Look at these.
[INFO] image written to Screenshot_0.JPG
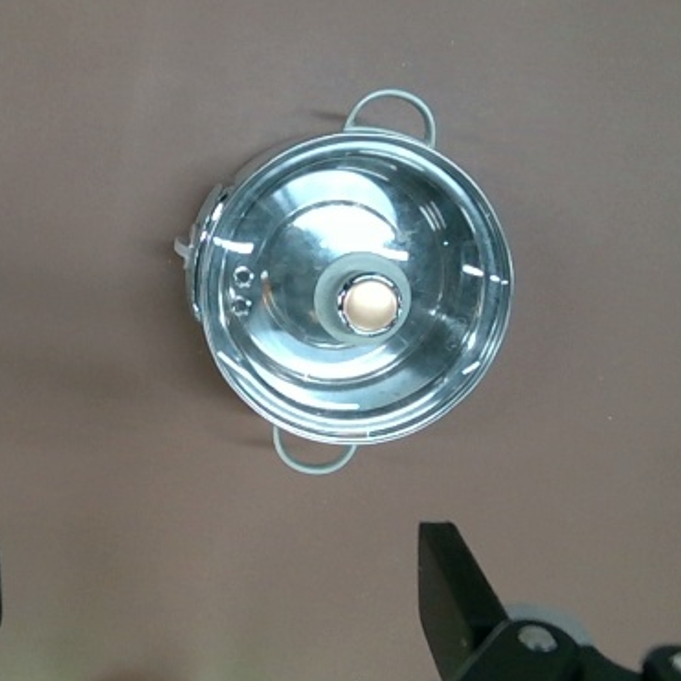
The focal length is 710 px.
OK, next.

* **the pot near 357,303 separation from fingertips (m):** 0.34
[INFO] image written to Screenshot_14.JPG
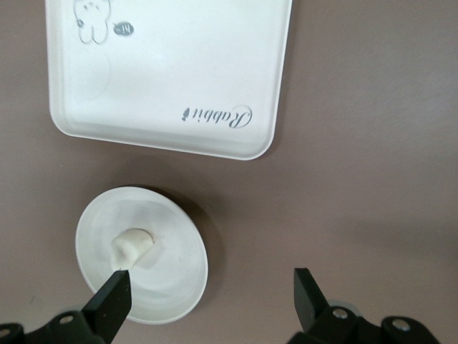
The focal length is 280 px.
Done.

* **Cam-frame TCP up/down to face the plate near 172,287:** down
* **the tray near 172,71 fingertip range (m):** 0.26
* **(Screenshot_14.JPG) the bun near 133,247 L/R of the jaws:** left
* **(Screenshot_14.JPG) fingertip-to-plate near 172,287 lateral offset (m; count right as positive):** -0.07
